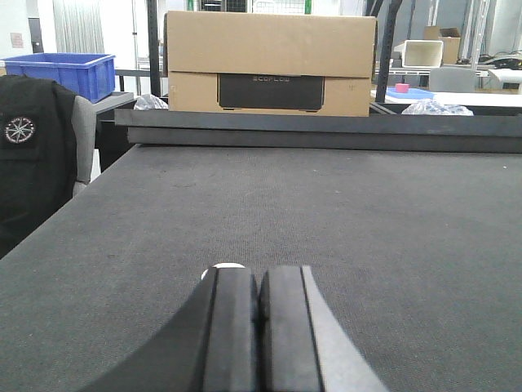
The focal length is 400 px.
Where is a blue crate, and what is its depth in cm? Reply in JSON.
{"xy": [61, 73], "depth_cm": 141.4}
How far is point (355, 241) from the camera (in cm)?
50.1
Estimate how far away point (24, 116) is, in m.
1.002
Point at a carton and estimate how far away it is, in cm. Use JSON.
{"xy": [269, 61], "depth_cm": 89.1}
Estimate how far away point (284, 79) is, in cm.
89.9
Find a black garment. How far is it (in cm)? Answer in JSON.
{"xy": [28, 156], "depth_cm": 100.8}
